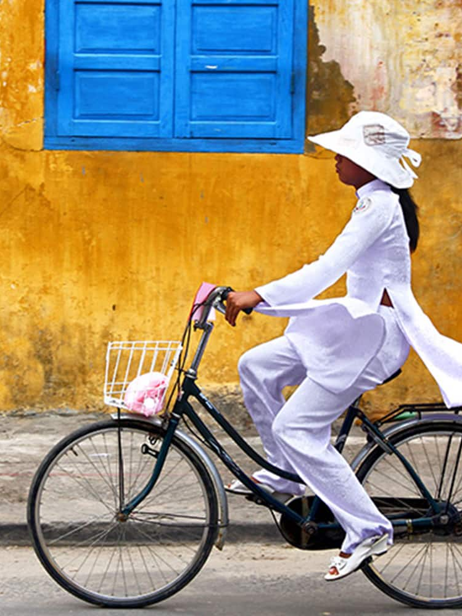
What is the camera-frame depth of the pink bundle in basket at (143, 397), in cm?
453.9
